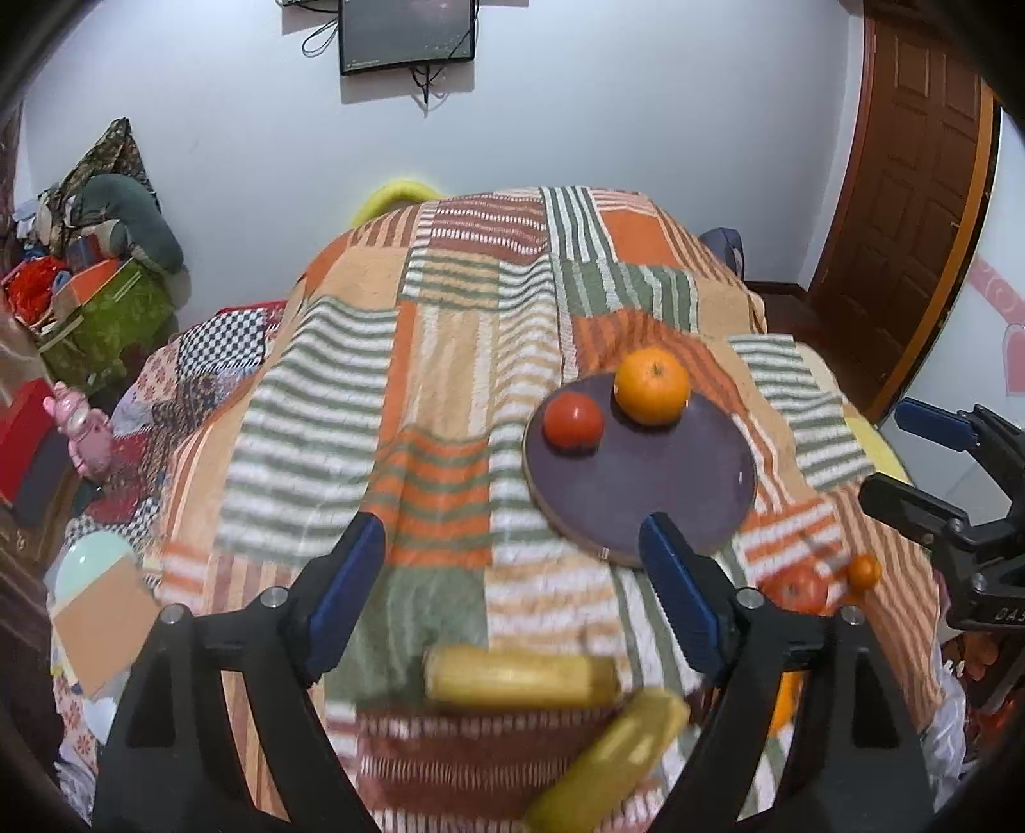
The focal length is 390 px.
Would you say the red tomato @ x=574, y=420 is wider than 2.9 cm? Yes
Is the orange @ x=653, y=383 too wide for gripper fingers that max out at 3 cm? Yes
To move the dark purple plate @ x=692, y=470 onto the spot where the orange @ x=653, y=383 is, which way and how far in camera left/right, up/down and forward/back? Round it. 3 cm to the left, then 7 cm up, then 1 cm forward
Camera directions only: what left/right, up/down and forward/back move takes the red tomato @ x=574, y=420 to the orange @ x=653, y=383? Round it. 7 cm to the right, then 3 cm up, then 1 cm forward
